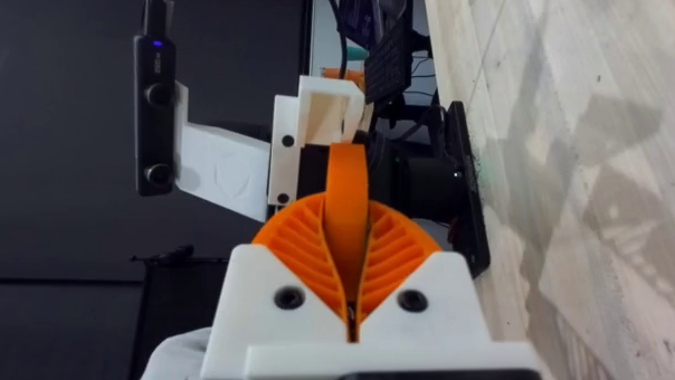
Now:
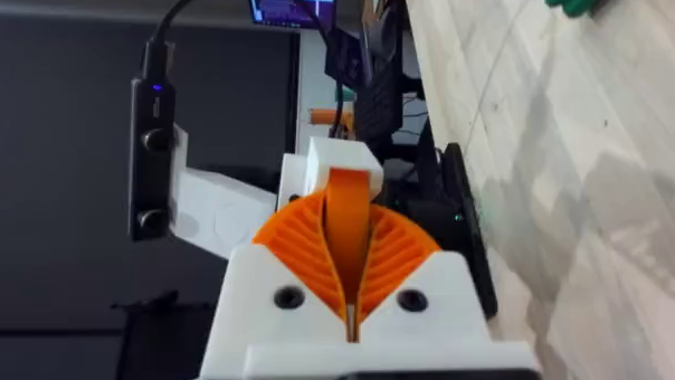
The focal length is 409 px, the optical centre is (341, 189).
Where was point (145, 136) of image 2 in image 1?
[148, 91]
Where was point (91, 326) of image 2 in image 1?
[111, 279]
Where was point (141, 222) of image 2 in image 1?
[147, 177]
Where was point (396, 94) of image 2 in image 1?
[405, 52]
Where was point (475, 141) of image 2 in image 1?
[477, 99]
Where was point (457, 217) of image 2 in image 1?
[456, 174]
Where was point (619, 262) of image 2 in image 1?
[601, 214]
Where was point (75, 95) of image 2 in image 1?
[86, 53]
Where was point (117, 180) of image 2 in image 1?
[131, 139]
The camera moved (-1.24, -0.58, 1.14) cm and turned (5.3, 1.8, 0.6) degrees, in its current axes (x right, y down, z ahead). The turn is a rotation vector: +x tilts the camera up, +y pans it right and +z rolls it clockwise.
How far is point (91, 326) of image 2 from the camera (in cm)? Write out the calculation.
Same point in image 1: (111, 279)
Lens distortion: small
With the camera's turn undone = (111, 279) rotated by (-5.3, -1.8, -0.6) degrees = (89, 324)
Shift in x = 89 - 91 = -2 px, too small to triangulate
Depth by eye ~ 218.3 cm
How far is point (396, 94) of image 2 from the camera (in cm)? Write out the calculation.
Same point in image 1: (405, 52)
Lens distortion: small
With the camera's turn undone = (405, 52) rotated by (-5.3, -1.8, -0.6) degrees = (389, 93)
Shift in x = 389 - 396 = -7 px, too small to triangulate
Depth by eye ~ 92.5 cm
